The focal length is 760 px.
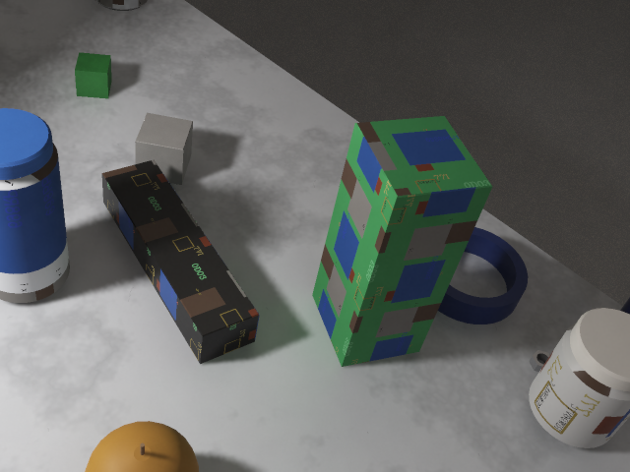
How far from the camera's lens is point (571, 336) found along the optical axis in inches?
21.76

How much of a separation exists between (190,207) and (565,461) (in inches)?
15.10

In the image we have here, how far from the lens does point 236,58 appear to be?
88.0 cm

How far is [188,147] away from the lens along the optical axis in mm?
720

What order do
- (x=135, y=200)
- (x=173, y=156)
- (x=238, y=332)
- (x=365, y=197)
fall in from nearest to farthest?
(x=365, y=197), (x=238, y=332), (x=135, y=200), (x=173, y=156)

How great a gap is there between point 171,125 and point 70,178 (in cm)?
10.5

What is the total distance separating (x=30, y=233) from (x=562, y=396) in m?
0.404

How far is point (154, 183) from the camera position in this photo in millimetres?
662

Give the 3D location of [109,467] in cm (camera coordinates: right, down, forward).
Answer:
(-12.2, 13.8, 45.4)

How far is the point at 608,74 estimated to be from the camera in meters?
2.432

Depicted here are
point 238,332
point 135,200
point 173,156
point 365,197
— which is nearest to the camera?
point 365,197

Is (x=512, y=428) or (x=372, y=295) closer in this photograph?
(x=372, y=295)

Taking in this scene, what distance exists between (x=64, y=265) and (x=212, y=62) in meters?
0.356

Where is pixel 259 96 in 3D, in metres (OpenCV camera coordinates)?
(-0.061, -0.153, 0.836)

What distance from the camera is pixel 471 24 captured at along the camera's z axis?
8.249 feet

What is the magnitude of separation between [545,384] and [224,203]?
1.070ft

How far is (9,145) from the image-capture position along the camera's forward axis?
0.508 m

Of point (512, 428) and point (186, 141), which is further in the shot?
point (186, 141)

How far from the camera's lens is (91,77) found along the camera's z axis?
2.528ft

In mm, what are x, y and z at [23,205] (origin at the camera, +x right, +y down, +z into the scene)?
(-200, -21, 521)

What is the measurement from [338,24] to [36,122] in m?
1.957

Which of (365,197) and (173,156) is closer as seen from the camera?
(365,197)

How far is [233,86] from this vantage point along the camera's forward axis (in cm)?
84.2
